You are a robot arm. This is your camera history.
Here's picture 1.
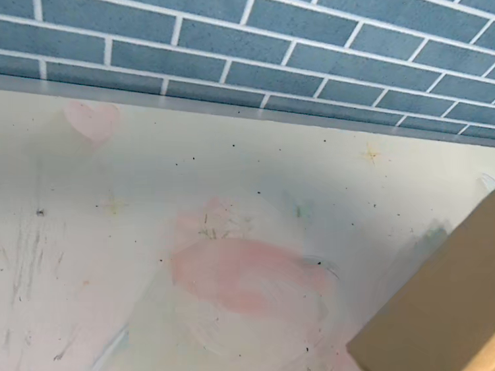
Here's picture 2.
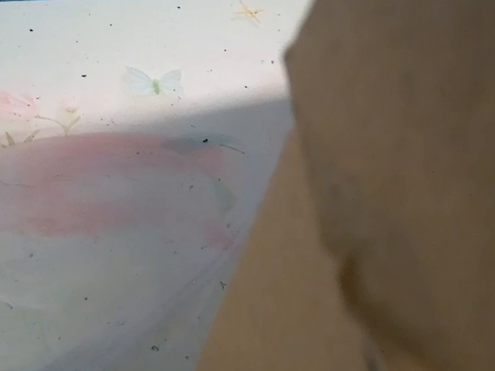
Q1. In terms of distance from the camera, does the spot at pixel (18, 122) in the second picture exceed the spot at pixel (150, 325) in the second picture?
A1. yes

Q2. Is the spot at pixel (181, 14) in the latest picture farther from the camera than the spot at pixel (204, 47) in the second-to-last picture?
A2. no

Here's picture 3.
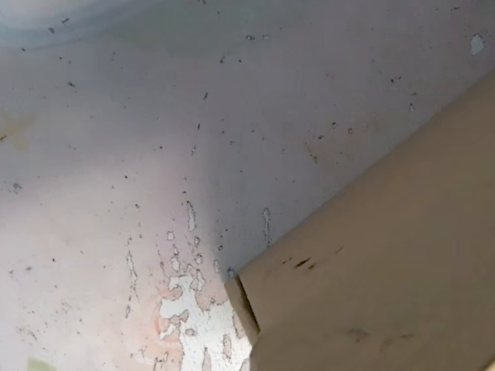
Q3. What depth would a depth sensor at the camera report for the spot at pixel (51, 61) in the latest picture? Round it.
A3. 11 inches

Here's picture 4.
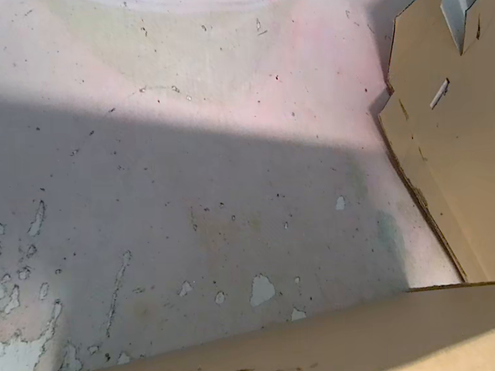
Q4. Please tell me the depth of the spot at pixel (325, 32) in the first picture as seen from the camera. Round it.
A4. 20 inches

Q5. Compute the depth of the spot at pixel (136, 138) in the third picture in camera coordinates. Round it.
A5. 11 inches

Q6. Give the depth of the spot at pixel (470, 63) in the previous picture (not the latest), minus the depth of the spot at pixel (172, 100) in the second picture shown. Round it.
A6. -2 inches

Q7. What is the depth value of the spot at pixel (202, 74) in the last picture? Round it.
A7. 11 inches

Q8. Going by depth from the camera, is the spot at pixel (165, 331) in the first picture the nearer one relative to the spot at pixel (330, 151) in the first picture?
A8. yes

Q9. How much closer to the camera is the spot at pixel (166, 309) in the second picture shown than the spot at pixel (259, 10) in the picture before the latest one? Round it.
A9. 2 inches

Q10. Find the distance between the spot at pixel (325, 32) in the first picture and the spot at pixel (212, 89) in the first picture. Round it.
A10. 6 inches

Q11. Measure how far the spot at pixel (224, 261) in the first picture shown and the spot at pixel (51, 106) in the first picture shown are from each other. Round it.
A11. 9 inches

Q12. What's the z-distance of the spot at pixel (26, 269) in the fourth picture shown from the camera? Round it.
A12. 8 inches

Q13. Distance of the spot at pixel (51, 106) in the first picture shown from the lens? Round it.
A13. 18 inches

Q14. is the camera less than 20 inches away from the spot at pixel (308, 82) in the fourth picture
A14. yes

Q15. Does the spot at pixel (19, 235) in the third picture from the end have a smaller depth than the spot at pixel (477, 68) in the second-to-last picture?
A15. yes

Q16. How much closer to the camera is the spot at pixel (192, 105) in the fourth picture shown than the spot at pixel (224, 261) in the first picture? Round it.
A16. 6 inches

